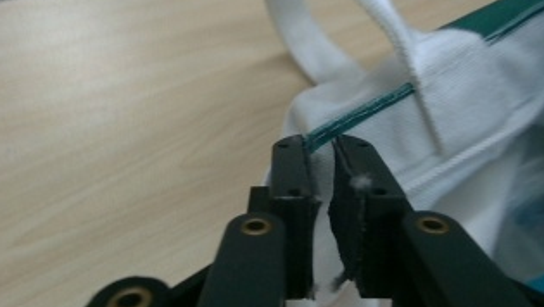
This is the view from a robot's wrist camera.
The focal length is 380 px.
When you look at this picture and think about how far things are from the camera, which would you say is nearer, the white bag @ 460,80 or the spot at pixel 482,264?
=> spot at pixel 482,264
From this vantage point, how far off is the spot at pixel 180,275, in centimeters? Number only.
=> 15.3
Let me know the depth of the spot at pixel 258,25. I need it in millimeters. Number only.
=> 242
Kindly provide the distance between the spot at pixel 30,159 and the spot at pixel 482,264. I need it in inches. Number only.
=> 7.3
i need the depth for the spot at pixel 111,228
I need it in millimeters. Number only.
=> 161
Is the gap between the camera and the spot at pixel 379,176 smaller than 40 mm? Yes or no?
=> No
